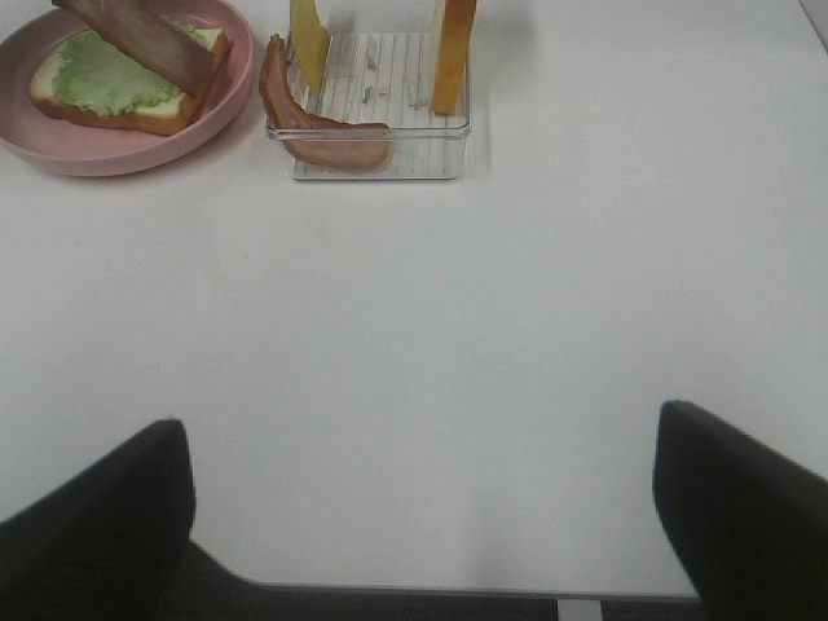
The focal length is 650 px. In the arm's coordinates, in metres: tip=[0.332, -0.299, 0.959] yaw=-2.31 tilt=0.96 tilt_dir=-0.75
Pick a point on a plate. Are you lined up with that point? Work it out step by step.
Plate: pixel (61, 148)
Spot straight below the gripper: (395, 617)
Gap right in the picture ~ -0.239 m
Gap up in the picture ~ 0.301 m
Picture right, in the arm's axes = (cos(yaw), sin(yaw)) = (cos(-2.31), sin(-2.31)) = (-0.674, -0.739)
Picture up, in the arm's axes = (-sin(yaw), cos(yaw)) = (0.739, -0.674)
Move = gap right * picture right + gap up * picture up = -0.239 * (-0.674, -0.739) + 0.301 * (0.739, -0.674) = (0.384, -0.026) m
New position = tip + move = (0.332, -0.299) + (0.384, -0.026) = (0.716, -0.325) m
Distance to move = sqrt(0.384**2 + (-0.026)**2) = 0.385 m
Lined up (within 0.02 m)? 0.385 >= 0.02, so no
